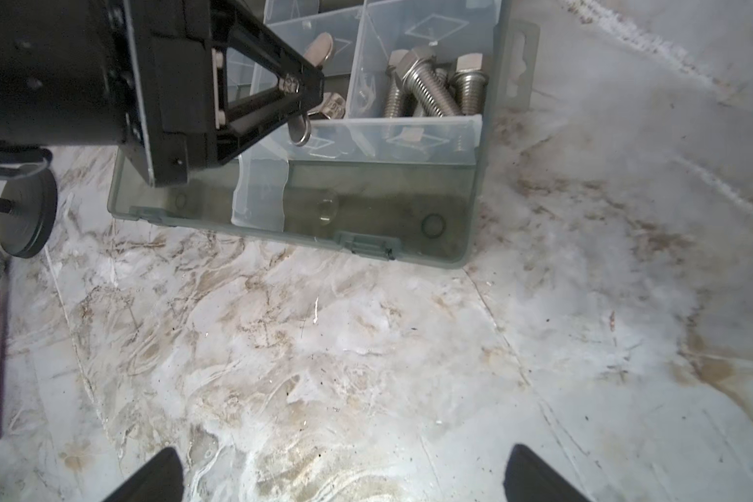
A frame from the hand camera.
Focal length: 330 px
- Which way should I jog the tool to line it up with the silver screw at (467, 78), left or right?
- Right
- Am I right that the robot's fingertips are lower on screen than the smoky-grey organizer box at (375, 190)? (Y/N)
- Y
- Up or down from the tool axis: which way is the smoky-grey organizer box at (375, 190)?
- Up
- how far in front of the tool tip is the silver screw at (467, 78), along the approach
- Around 160 mm
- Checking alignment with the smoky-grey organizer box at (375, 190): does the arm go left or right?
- Right
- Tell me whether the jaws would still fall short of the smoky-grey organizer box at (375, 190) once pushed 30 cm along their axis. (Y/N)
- N
